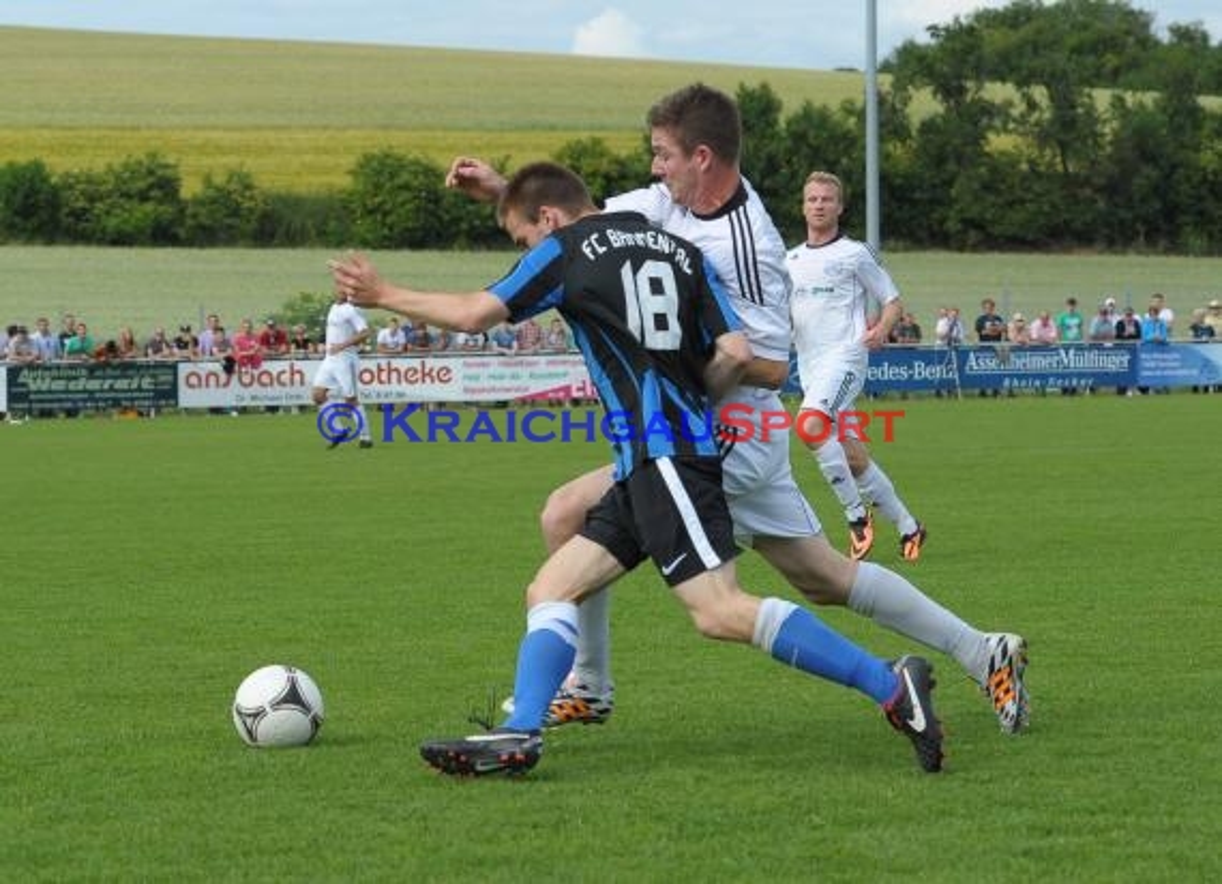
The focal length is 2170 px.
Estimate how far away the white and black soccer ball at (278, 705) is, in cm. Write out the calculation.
Edges: (231, 706), (324, 706)
True size ≈ 31.7 cm
Apparent size = 324 - 231 = 93 px
Distance = focal length × true size / apparent size = 2170 × 31.7 / 93 = 739.7 cm
